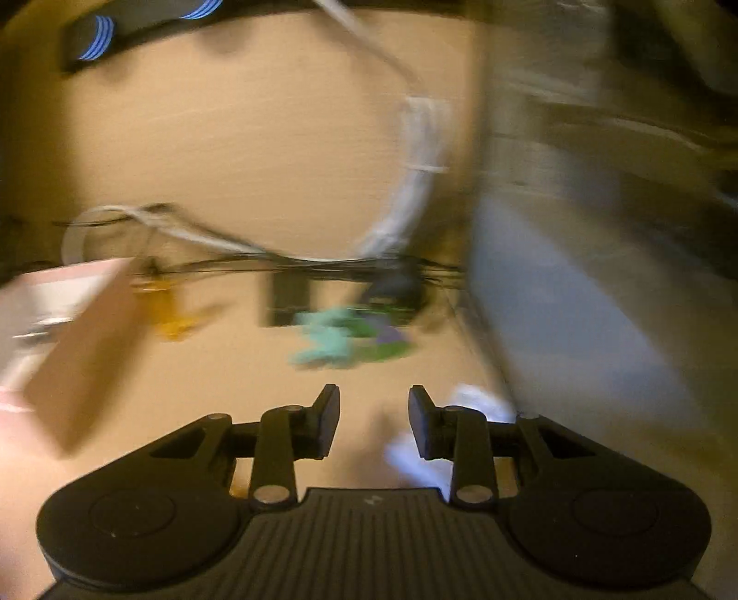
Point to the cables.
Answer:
(406, 217)

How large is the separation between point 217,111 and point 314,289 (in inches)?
8.86

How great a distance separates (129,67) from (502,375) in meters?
0.502

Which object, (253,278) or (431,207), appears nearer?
(431,207)

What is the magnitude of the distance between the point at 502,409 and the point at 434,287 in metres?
0.178

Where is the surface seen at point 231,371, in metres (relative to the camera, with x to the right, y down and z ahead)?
(-0.112, 0.048, 0.256)

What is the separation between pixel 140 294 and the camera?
307mm

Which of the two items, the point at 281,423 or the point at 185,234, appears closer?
the point at 281,423

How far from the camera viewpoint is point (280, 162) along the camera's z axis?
0.333 m

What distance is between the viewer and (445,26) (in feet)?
0.825

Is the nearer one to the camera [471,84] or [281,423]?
[281,423]

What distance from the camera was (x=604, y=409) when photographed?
121 millimetres

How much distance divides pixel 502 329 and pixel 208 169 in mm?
339

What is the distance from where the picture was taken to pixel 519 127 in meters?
0.204

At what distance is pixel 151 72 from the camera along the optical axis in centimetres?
25.9

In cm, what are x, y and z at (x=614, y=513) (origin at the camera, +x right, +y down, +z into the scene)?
(4.3, 3.6, 4.2)

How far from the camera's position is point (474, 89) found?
289mm

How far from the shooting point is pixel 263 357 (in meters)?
0.273
